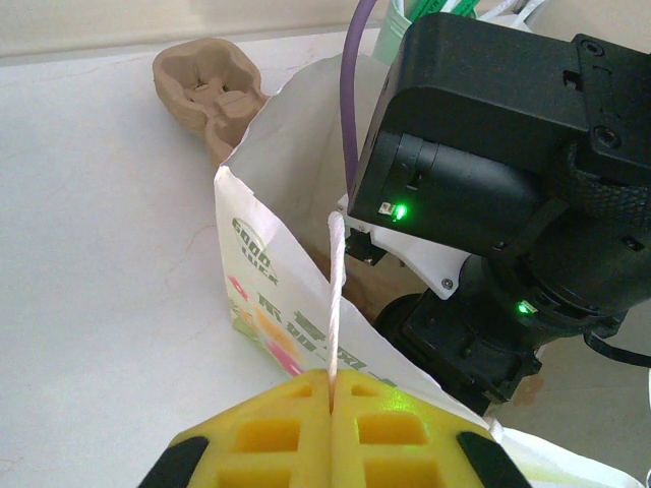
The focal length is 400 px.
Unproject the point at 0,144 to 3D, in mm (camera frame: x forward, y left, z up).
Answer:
(442, 363, 110)

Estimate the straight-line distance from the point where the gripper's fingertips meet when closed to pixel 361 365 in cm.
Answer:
8.5

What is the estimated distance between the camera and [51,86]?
1.610 ft

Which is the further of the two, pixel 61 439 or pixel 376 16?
pixel 376 16

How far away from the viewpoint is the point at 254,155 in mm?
226

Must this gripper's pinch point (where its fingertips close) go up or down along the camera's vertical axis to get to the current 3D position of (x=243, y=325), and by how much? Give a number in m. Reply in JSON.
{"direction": "down", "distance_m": 0.041}

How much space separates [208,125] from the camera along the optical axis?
16.34 inches

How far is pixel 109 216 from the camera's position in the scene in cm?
42.8

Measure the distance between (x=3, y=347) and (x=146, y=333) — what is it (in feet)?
0.391

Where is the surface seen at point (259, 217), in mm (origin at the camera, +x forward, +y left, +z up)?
(158, 26, 10)

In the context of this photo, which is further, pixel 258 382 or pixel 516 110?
pixel 258 382

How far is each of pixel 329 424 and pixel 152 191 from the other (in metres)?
0.441

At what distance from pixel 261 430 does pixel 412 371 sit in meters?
0.098

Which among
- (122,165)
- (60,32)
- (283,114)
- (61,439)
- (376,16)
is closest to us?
(283,114)

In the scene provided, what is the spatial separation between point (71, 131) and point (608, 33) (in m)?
0.875

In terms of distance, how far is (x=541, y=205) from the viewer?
0.402 feet

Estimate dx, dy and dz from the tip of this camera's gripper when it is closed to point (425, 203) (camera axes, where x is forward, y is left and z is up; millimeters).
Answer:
(34, -30, 47)

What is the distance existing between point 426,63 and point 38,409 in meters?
0.402

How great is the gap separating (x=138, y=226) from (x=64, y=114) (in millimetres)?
184

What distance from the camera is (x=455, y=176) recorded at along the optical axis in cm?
12.0

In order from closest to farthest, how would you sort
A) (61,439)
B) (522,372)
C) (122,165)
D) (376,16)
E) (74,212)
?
(522,372)
(61,439)
(74,212)
(122,165)
(376,16)

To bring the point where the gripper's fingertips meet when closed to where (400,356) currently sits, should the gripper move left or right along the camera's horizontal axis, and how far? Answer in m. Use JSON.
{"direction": "right", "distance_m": 0.027}

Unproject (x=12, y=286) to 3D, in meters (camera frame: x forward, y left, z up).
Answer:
(0.377, 0.299, -0.041)

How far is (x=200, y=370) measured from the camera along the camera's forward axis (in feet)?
1.229

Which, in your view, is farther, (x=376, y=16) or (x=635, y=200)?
(x=376, y=16)

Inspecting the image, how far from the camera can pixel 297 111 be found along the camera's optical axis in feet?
0.784

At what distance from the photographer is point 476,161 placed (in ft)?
0.389
